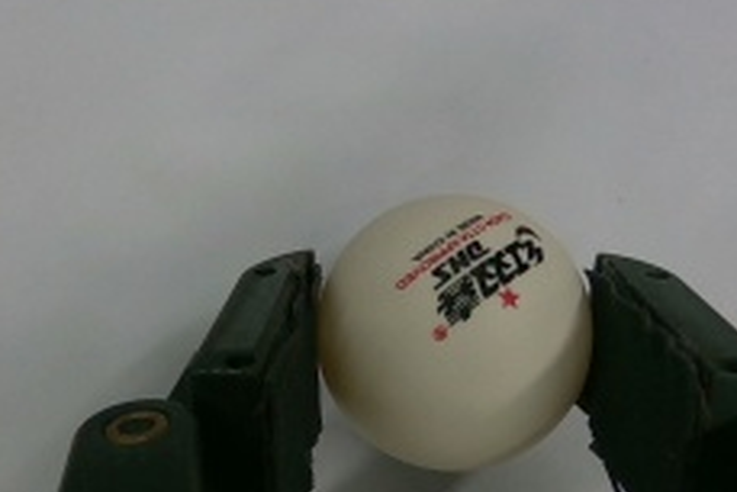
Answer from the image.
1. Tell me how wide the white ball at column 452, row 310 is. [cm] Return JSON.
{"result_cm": 3.3}
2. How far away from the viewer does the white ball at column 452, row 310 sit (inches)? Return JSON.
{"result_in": 3.1}
